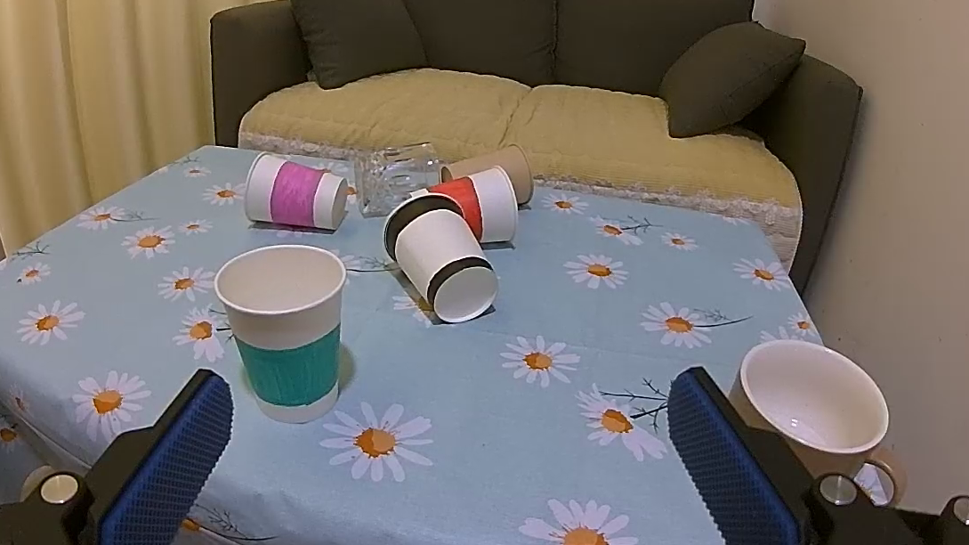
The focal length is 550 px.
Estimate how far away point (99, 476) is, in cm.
6.9
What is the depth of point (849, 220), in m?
0.794
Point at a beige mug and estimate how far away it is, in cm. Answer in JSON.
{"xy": [813, 419], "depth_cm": 24.7}
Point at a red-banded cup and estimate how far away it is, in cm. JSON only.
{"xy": [480, 199], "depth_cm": 49.6}
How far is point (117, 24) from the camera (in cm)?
96.8
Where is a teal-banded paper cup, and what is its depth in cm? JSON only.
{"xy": [286, 332], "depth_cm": 27.2}
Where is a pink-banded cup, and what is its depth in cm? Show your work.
Position in the image: (297, 190)
Opposite edges: (246, 185), (344, 209)
Span in pixels = √((344 - 246)² + (209 - 185)²) = 101 px
Real span ≈ 10.2 cm
Depth = focal length · real span / span in pixels = 550 · 10.2 / 101 = 55.5 cm
